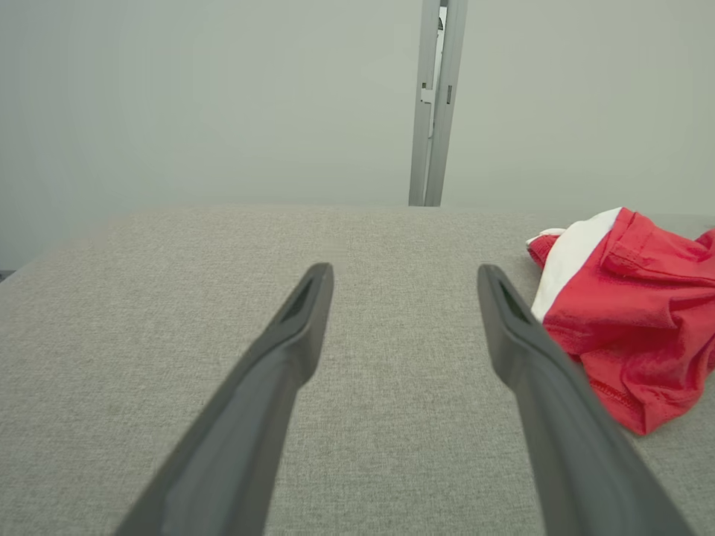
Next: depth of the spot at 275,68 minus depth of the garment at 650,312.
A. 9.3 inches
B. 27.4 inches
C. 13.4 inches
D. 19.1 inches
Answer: D. 19.1 inches
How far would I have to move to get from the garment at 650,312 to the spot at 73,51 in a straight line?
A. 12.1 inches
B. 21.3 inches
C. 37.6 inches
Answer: C. 37.6 inches
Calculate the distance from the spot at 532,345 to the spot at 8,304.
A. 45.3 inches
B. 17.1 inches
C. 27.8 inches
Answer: B. 17.1 inches
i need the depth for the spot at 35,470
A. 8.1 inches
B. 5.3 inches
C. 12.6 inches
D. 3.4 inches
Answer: A. 8.1 inches
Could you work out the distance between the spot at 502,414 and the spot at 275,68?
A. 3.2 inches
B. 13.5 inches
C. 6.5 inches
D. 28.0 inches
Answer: D. 28.0 inches
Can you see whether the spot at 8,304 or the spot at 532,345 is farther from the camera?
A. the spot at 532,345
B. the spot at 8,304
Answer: B. the spot at 8,304
